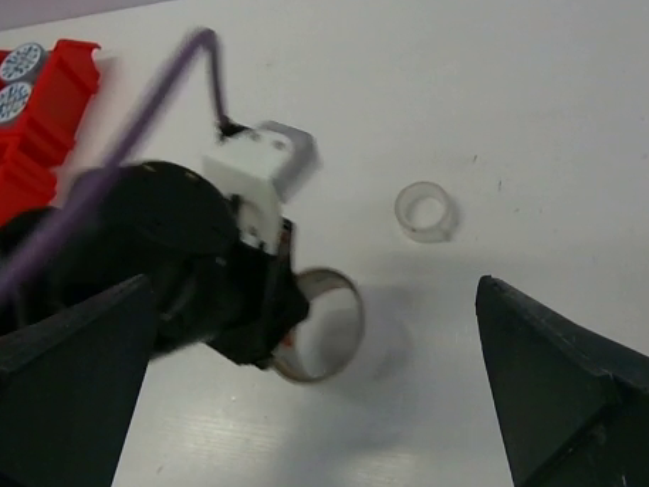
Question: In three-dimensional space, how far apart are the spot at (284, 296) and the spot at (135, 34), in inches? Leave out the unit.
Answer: 21.9

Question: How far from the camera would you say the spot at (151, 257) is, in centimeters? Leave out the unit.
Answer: 22.7

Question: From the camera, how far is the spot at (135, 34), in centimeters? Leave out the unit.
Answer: 74.9

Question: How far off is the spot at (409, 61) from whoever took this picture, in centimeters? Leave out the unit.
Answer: 58.3

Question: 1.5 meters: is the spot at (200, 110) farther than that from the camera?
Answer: no

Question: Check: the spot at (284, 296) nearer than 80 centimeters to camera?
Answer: yes

